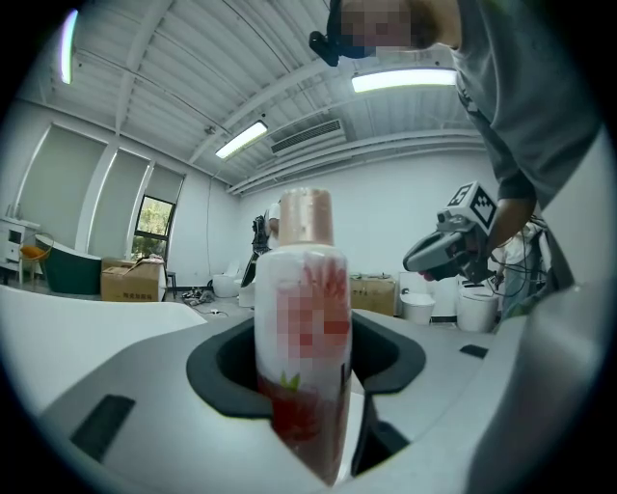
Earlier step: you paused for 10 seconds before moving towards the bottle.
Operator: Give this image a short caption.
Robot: A wide-angle wrist-camera view of a patterned bottle in a bright room.
Operator: Depth to pixel (284, 187), please. Give it in meters. Round it.
Robot: 3.1
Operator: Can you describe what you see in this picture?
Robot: A bottle with a red floral pattern stands upright close to the camera in a white room, with a person holding a grey handheld device on the right and cardboard boxes in the background.
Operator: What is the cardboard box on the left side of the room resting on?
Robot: The floor
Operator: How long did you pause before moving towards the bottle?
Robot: I paused for 10 seconds.
